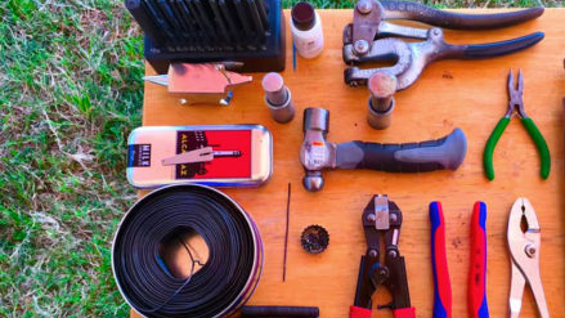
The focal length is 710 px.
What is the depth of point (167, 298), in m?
0.615
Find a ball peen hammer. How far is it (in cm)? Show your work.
Location: (372, 152)
Endpoints: (301, 149), (463, 156)
Span in the image = √((463 - 301)² + (156 - 149)²) = 162 px
True span ≈ 14.8 cm
Distance = focal length × true span / span in the image = 710 × 14.8 / 162 = 64.9 cm
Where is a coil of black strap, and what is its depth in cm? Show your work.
Location: (205, 281)
Endpoints: (112, 259), (260, 254)
Span in the image = √((260 - 112)² + (259 - 254)²) = 148 px
True span ≈ 12.9 cm
Distance = focal length × true span / span in the image = 710 × 12.9 / 148 = 61.9 cm
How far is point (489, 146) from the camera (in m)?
0.663
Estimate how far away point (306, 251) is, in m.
0.656
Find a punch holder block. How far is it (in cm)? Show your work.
Location: (238, 54)
Endpoints: (148, 62), (285, 40)
Span in the image = √((285 - 148)² + (62 - 40)²) = 139 px
True span ≈ 13.0 cm
Distance = focal length × true span / span in the image = 710 × 13.0 / 139 = 66.4 cm
